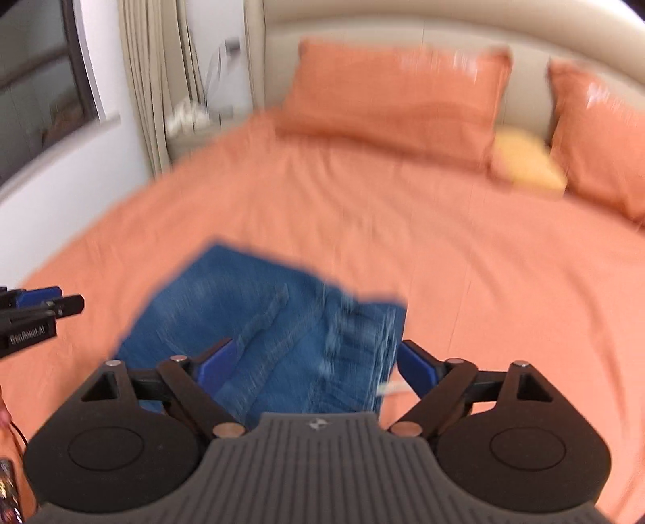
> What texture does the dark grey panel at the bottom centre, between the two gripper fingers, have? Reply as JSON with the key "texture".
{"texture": "ridged"}
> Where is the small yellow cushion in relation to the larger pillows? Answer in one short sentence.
It is between the two larger pillows near the headboard.
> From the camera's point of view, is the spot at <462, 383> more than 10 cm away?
No
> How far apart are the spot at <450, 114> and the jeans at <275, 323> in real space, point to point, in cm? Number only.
60.6
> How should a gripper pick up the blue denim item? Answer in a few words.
Pinch a fabric edge, lift slowly.
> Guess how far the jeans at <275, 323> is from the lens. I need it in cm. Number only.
32.7
